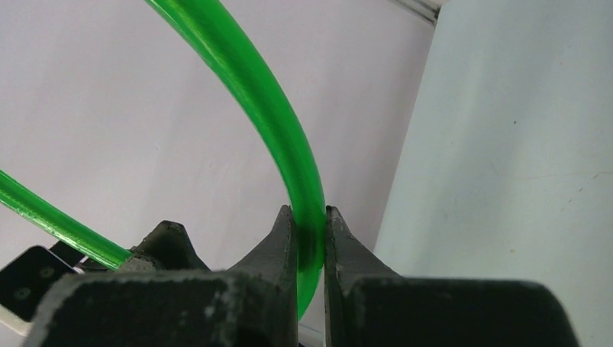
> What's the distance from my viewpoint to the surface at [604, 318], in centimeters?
Roughly 28.8 centimeters
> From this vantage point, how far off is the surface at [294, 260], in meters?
Roughly 0.094 meters
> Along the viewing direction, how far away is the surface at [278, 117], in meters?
Roughly 0.089 meters
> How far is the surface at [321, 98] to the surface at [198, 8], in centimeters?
Roughly 63.6 centimeters
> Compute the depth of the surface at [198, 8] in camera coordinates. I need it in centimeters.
Roughly 7.3 centimeters
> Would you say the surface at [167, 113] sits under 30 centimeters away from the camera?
No
